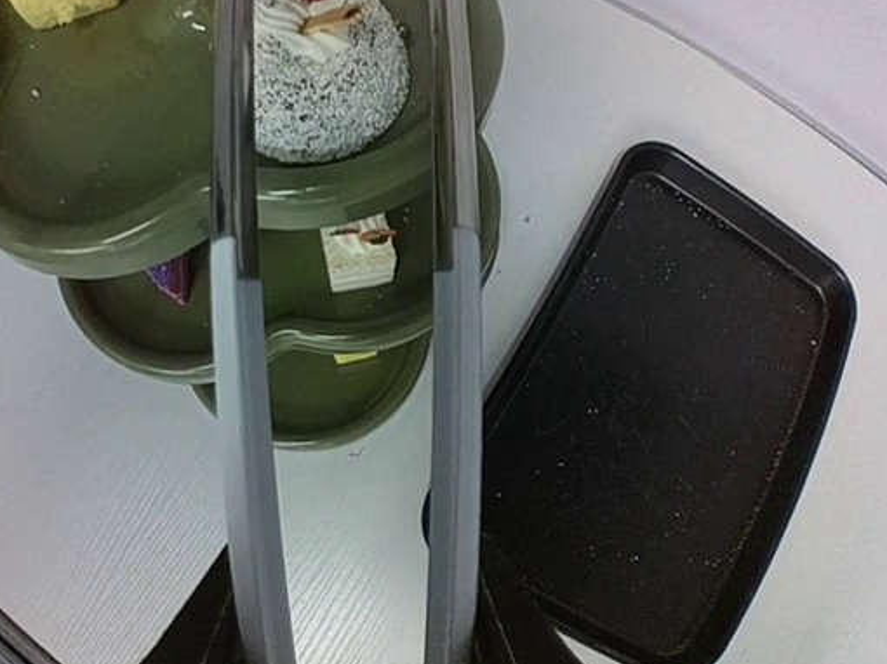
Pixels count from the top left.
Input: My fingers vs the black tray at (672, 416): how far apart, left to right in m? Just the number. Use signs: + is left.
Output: -0.217
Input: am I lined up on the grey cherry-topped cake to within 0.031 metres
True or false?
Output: False
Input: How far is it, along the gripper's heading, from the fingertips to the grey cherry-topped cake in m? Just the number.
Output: 0.083
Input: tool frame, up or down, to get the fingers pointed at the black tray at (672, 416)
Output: down
